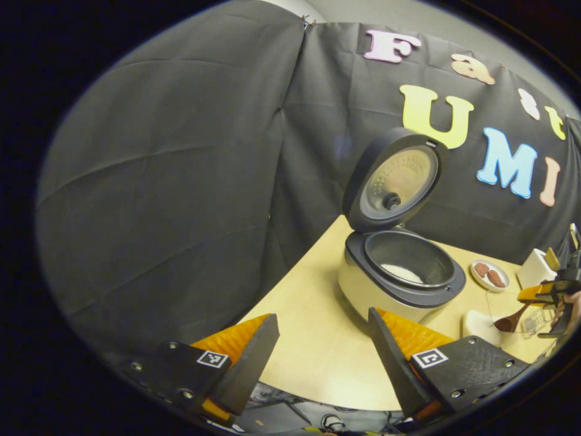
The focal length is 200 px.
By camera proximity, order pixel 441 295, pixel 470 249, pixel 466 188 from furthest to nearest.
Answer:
pixel 470 249, pixel 466 188, pixel 441 295

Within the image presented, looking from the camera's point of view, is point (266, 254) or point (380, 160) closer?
point (380, 160)

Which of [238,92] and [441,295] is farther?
[238,92]

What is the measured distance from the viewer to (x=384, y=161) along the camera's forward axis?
0.972 ft

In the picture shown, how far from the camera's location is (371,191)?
1.213 ft

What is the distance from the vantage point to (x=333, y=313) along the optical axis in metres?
0.397

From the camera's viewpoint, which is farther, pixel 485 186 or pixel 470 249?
pixel 470 249

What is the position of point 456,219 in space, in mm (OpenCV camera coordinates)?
(786, 2, 673)

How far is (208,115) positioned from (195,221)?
0.451 m

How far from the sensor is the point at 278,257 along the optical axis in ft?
3.834

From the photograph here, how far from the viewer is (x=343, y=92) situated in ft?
2.332

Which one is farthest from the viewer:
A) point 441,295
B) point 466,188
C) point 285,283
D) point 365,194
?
point 466,188

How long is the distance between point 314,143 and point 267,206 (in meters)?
0.422

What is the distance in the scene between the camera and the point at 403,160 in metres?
0.322

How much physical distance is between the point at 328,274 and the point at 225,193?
0.534 meters

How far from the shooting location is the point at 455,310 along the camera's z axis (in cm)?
34.0

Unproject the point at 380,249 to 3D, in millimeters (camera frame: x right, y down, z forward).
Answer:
(226, 90, 443)

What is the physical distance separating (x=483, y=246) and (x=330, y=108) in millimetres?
1156

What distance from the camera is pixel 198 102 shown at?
51.7 centimetres

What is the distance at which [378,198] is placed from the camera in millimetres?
399

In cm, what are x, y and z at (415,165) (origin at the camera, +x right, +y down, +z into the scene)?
(26.5, -13.5, 34.1)

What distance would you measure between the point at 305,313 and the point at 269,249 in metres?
0.713

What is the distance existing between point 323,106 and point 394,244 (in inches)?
30.33
